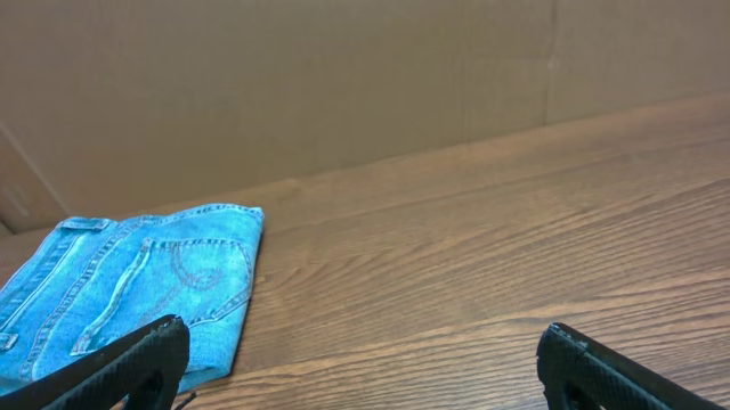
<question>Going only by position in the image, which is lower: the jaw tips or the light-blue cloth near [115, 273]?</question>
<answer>The jaw tips.</answer>
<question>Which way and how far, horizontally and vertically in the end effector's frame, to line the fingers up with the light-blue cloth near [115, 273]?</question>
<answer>0.250 m left, then 0.151 m down.</answer>
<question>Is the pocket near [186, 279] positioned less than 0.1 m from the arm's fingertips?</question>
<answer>No.</answer>
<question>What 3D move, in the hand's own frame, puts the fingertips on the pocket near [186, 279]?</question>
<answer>0.173 m left, then 0.149 m down, then 0.217 m forward.</answer>
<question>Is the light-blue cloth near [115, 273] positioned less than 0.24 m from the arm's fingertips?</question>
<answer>No.</answer>
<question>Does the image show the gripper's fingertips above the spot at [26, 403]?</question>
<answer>Yes.</answer>
